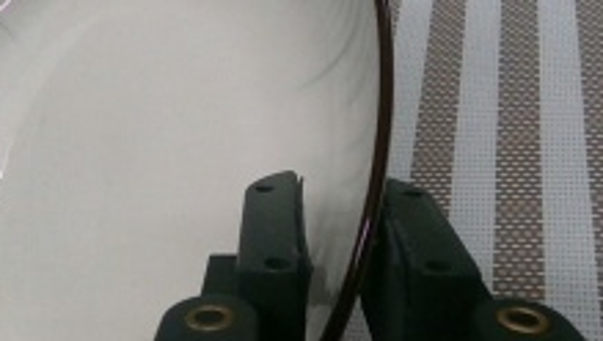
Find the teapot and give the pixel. teapot not found
Camera-to-point at [97, 328] range? 14.8 centimetres
Locate the striped mat and estimate the distance from the camera (centimeters). [587, 105], 16.7 centimetres
